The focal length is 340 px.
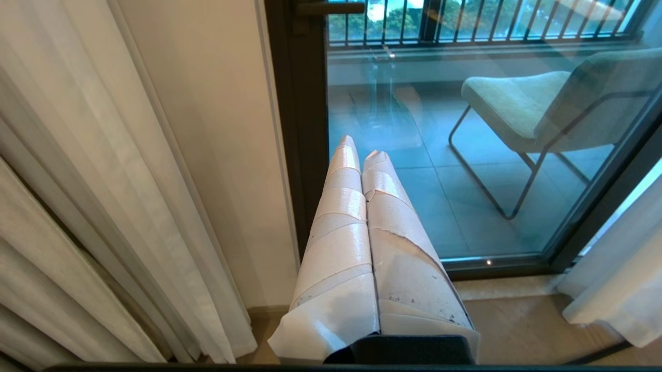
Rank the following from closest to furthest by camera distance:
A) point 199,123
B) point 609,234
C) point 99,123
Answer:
point 99,123, point 199,123, point 609,234

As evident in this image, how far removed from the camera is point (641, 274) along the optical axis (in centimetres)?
94.0

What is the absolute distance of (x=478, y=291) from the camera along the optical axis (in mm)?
1265

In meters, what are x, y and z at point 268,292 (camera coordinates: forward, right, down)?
(1.194, -0.225, 0.361)

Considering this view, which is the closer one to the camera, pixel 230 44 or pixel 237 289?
pixel 230 44

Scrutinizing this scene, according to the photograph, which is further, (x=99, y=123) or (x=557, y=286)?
(x=557, y=286)

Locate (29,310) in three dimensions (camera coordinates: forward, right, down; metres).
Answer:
(0.610, -0.562, 0.221)

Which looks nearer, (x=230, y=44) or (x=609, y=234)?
(x=230, y=44)

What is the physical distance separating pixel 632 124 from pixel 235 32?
1045 mm

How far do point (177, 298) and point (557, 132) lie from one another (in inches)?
42.70

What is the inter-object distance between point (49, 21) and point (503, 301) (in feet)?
4.648

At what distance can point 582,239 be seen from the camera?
115.8 centimetres

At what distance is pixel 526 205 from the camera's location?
1.147 metres

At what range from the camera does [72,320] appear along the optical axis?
2.195 feet

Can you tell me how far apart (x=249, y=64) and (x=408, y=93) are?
38.9 cm

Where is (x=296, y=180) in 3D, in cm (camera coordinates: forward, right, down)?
(83.4, -8.7, -2.9)

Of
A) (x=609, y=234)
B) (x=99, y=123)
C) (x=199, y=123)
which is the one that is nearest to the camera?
(x=99, y=123)

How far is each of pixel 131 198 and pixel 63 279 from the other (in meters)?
0.224

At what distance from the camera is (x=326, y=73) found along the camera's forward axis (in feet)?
2.193

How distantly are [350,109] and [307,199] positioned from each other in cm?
26.7

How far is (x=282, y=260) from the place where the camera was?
1.061 m

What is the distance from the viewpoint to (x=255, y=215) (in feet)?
2.928

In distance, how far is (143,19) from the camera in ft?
1.728
